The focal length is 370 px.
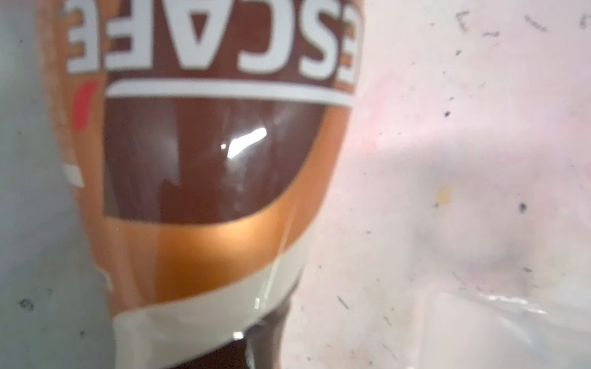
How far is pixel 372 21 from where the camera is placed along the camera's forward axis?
126 millimetres

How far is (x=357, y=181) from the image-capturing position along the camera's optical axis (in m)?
0.123

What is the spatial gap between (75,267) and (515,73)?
0.507 ft

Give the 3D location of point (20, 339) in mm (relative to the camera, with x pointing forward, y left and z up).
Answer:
(79, 68, -37)

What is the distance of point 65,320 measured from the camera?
3.29 inches

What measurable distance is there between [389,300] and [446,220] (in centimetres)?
3.1

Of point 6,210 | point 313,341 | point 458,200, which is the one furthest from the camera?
point 458,200

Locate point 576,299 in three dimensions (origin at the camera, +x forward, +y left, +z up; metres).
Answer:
(0.165, -0.096, -0.038)

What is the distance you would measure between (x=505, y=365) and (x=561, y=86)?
0.093m

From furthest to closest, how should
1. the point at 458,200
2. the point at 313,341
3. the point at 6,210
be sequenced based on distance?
1. the point at 458,200
2. the point at 313,341
3. the point at 6,210

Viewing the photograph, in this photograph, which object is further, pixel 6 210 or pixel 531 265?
pixel 531 265

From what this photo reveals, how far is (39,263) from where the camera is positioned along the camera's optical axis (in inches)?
3.18

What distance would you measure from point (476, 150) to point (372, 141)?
39mm

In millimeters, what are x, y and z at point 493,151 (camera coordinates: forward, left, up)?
(147, -63, 10)

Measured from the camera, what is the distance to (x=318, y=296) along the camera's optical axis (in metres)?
0.117

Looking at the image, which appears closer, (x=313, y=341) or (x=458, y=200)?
(x=313, y=341)

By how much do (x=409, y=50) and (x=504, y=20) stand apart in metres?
0.040

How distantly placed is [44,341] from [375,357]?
3.85 inches

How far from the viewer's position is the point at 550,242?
0.521ft

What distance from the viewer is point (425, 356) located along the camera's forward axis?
0.135m

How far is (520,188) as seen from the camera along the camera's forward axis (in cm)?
15.3

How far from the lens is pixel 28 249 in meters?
0.079

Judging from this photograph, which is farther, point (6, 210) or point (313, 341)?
point (313, 341)
